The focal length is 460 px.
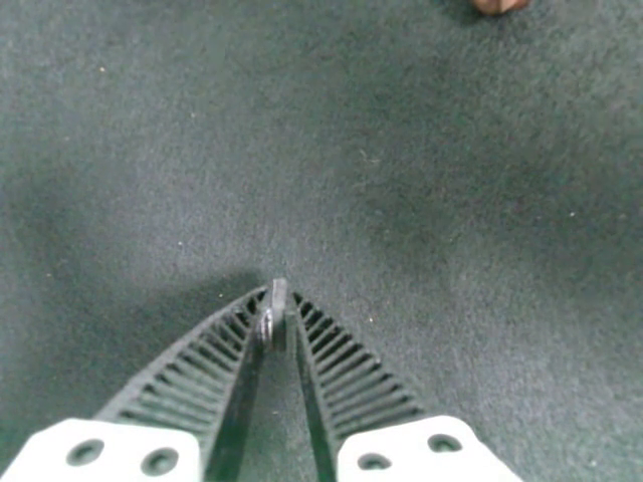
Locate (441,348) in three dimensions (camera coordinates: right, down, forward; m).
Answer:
(0.036, 0.031, 0.126)

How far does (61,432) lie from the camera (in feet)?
0.24

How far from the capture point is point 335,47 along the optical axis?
13.4 cm

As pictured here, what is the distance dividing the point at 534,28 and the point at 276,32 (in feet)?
0.24

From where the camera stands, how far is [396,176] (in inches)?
5.11

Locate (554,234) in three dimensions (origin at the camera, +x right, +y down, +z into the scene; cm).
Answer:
(6.6, 0.0, 12.5)

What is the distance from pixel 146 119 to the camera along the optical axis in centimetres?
14.3

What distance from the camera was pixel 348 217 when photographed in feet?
0.43

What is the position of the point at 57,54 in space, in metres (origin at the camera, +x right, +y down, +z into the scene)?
(-0.083, -0.059, 0.150)

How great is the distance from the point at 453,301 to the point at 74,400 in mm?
120

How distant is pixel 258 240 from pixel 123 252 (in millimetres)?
44

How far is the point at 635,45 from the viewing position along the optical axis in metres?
0.12

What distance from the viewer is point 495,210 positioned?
4.96 inches

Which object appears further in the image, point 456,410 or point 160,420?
point 456,410

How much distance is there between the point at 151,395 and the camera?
0.274 ft

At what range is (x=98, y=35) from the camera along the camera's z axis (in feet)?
0.48

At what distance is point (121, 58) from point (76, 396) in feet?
0.35

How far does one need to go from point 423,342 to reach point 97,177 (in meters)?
0.11

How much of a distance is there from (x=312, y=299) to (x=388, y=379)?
4.7 cm

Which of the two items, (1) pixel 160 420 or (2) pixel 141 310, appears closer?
(1) pixel 160 420
